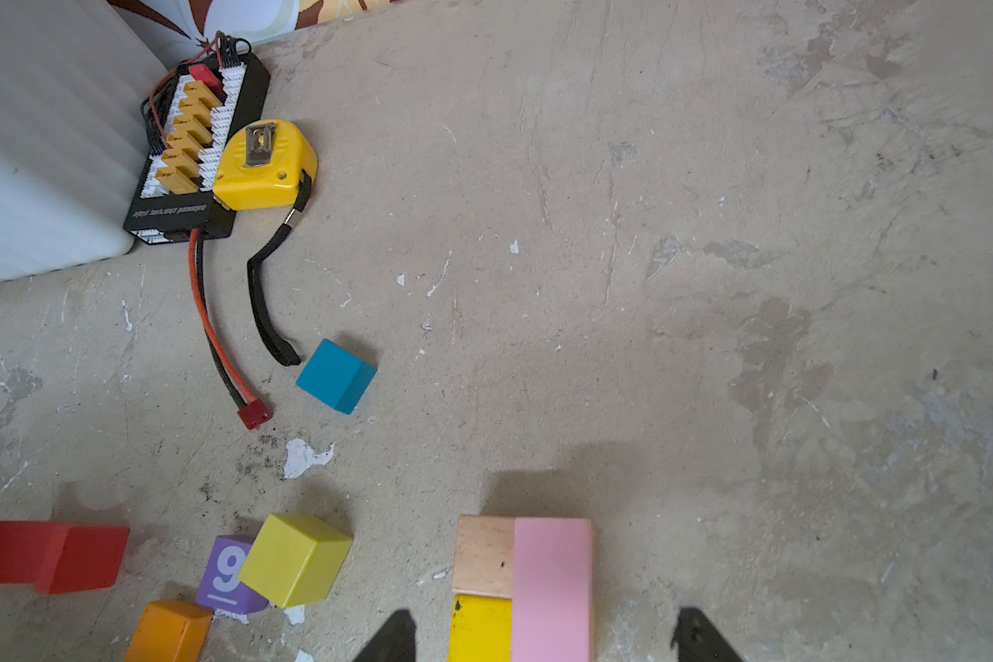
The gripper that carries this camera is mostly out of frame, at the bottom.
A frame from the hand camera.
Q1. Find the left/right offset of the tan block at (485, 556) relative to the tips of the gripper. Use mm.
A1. Roughly 22 millimeters left.

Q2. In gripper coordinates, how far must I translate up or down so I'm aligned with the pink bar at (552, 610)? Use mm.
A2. Go 54 millimeters down.

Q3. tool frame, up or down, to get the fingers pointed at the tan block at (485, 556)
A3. Go down.

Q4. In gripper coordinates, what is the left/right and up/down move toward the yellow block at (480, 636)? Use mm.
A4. It's 24 millimeters left and 76 millimeters down.

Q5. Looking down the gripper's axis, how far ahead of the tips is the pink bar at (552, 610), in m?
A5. About 0.048 meters along the axis.

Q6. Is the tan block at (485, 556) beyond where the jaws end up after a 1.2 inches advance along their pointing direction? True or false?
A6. true

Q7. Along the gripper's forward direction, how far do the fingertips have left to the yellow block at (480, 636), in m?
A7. About 0.054 meters.

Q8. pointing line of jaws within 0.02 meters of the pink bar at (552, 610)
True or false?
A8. false

